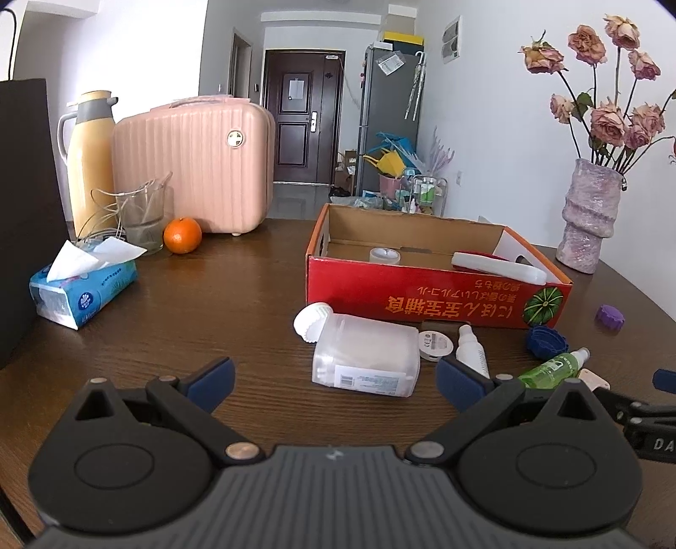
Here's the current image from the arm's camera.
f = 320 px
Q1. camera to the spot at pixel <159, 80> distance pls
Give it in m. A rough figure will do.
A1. 2.0m.

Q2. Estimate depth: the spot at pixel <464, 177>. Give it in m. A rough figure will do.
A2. 1.7m.

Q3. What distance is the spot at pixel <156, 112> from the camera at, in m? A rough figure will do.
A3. 0.4m.

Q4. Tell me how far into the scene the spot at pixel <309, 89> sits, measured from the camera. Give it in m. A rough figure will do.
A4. 4.0m.

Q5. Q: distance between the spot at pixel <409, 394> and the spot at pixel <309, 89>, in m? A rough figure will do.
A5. 4.8m.

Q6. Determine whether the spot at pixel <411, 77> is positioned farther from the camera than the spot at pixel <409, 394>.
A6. Yes.

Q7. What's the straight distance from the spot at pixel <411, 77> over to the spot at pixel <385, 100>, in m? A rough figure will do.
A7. 0.4m.

